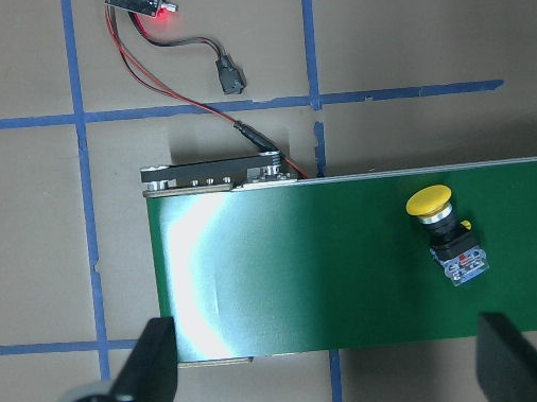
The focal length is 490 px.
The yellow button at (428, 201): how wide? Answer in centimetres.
2.4cm
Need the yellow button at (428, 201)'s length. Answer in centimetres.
3.9cm
